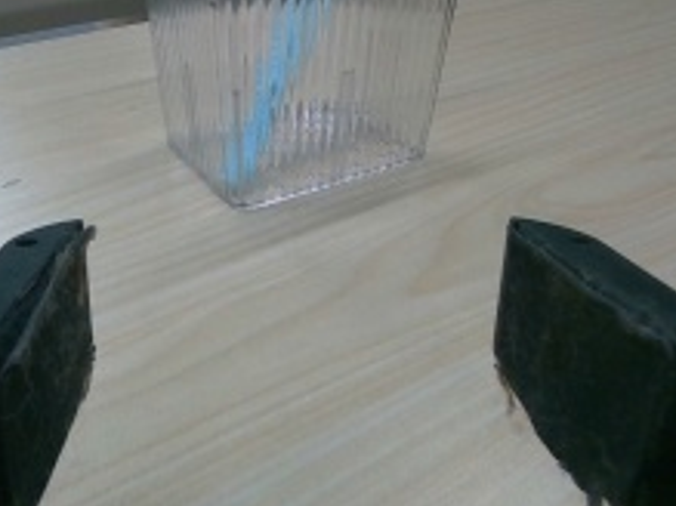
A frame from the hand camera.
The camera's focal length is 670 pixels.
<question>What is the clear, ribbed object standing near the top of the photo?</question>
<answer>It is a see-through plastic container, like a cup or holder.</answer>
<question>I'd like the distance from the camera to point (1, 38). Report lengths in mm.</question>
<answer>1469 mm</answer>
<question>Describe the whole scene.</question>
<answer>A clear ribbed container with something slim inside it stands on a wooden-looking surface. Two dark gripper fingers with worn, frayed edges reach in from the left and right, with nothing held between them.</answer>
<question>How far is point (183, 430) to the cup at (300, 32), in mm?</question>
<answer>143 mm</answer>
<question>How much distance separates the camera from point (575, 84), in mm?</question>
<answer>408 mm</answer>
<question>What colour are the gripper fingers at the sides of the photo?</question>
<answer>The gripper fingers are black or very dark.</answer>
<question>Based on this photo, what's the distance between point (282, 273) and point (575, 84), in mm?</question>
<answer>256 mm</answer>
